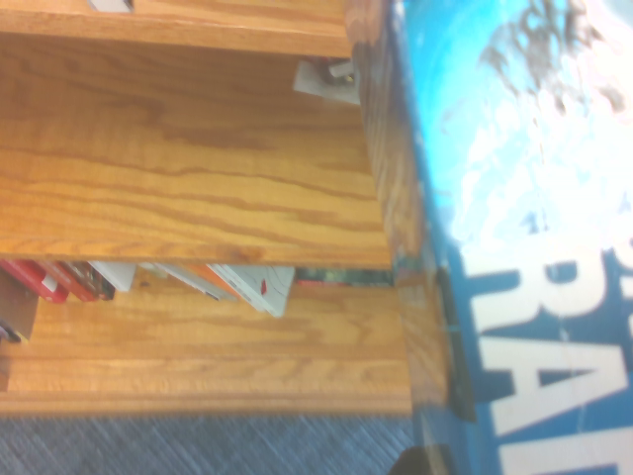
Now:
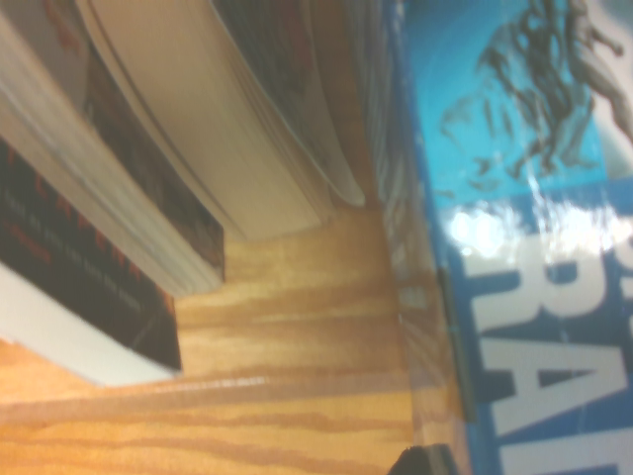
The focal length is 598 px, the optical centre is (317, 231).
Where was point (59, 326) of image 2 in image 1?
out of view
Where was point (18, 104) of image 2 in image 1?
out of view
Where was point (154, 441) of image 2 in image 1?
[116, 202]
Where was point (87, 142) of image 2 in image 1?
out of view
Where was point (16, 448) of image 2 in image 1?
[12, 195]
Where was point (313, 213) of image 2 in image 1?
out of view
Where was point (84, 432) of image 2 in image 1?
[64, 191]
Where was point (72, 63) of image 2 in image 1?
out of view
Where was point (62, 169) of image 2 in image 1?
out of view
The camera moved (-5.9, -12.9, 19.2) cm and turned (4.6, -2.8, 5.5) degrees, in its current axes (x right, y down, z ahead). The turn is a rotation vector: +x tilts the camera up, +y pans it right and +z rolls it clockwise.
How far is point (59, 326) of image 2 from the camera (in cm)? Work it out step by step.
Same point in image 1: out of view, so can't triangulate
Estimated depth ≈ 13.7 cm
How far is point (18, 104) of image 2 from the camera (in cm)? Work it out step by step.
Same point in image 1: out of view, so can't triangulate
Estimated depth ≈ 11.4 cm
